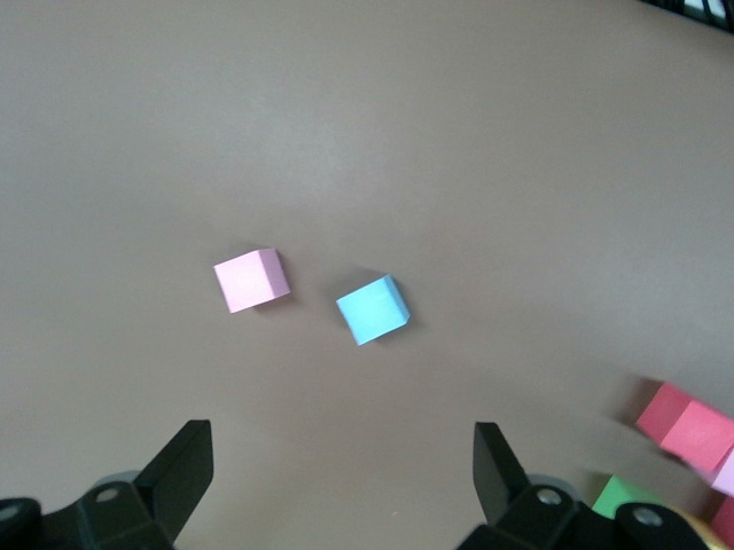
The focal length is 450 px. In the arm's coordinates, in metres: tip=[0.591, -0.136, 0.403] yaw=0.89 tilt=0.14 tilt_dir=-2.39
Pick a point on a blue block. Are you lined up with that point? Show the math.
Blue block: at (373, 309)
Going straight down, the gripper lands at: (406, 309)
Offset right in the image ~ -0.037 m
Offset up in the image ~ 0.002 m
Image right, in the arm's axes = (cos(yaw), sin(yaw)) = (cos(0.89), sin(0.89)) = (0.629, 0.777)
Image up, in the arm's axes = (-sin(yaw), cos(yaw)) = (-0.777, 0.629)
Move = offset right * image right + offset up * image up = -0.037 * (0.629, 0.777) + 0.002 * (-0.777, 0.629) = (-0.025, -0.027) m
Goal = tip + move = (0.591, -0.136) + (-0.025, -0.027) = (0.566, -0.163) m
Distance to move = sqrt((-0.025)**2 + (-0.027)**2) = 0.037 m
Lined up (within 0.02 m)? 0.037 >= 0.02, so no
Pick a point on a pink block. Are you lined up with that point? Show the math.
Pink block: at (250, 277)
Going straight down, the gripper lands at: (406, 309)
Offset right in the image ~ -0.186 m
Offset up in the image ~ 0.041 m
Image right, in the arm's axes = (cos(yaw), sin(yaw)) = (cos(0.89), sin(0.89)) = (0.629, 0.777)
Image up, in the arm's axes = (-sin(yaw), cos(yaw)) = (-0.777, 0.629)
Move = offset right * image right + offset up * image up = -0.186 * (0.629, 0.777) + 0.041 * (-0.777, 0.629) = (-0.149, -0.119) m
Goal = tip + move = (0.591, -0.136) + (-0.149, -0.119) = (0.442, -0.255) m
Distance to move = sqrt((-0.149)**2 + (-0.119)**2) = 0.191 m
Lined up (within 0.02 m)? 0.191 >= 0.02, so no
